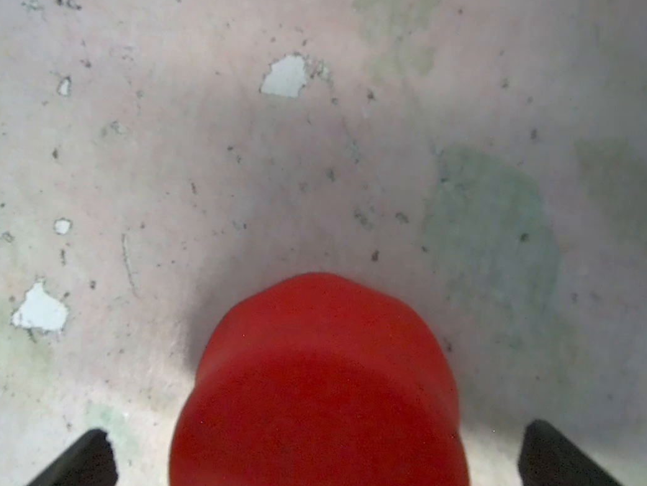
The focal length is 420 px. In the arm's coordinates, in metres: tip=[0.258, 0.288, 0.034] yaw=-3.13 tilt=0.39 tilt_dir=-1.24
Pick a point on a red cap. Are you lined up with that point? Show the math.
Red cap: at (319, 431)
Where the gripper would land: (309, 443)
Error right in the image ≈ 0.004 m
Error up in the image ≈ 0.013 m
Image right, in the arm's axes = (cos(yaw), sin(yaw)) = (cos(-3.13), sin(-3.13)) = (-1.000, -0.012)
Image up, in the arm's axes = (-sin(yaw), cos(yaw)) = (0.012, -1.000)
Move = error right × image right + error up × image up = 0.004 × (-1.000, -0.012) + 0.013 × (0.012, -1.000) = (-0.004, -0.013) m
Goal = tip + move = (0.258, 0.288) + (-0.004, -0.013) = (0.254, 0.275) m
Length of the move = √((-0.004)² + (-0.013)²) = 0.014 m
Lined up (within 0.02 m)? 0.014 < 0.02, so yes
